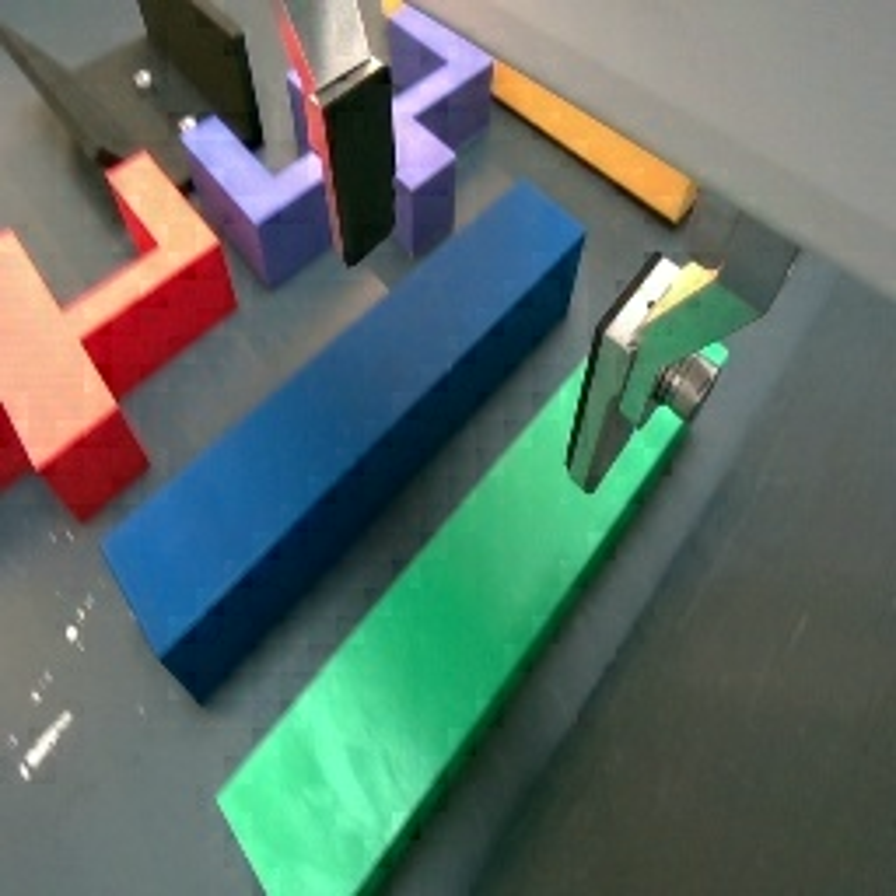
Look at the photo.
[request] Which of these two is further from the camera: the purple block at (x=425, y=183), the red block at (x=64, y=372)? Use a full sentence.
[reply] Comparing the purple block at (x=425, y=183) with the red block at (x=64, y=372), the object at greater depth is the purple block.
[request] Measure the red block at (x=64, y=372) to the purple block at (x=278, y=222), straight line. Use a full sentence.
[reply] The red block at (x=64, y=372) and the purple block at (x=278, y=222) sit about 3.8 inches from each other.
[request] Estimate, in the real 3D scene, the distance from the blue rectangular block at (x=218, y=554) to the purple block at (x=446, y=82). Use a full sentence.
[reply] The estimated distance from the purple block at (x=446, y=82) to the blue rectangular block at (x=218, y=554) is 8.8 inches.
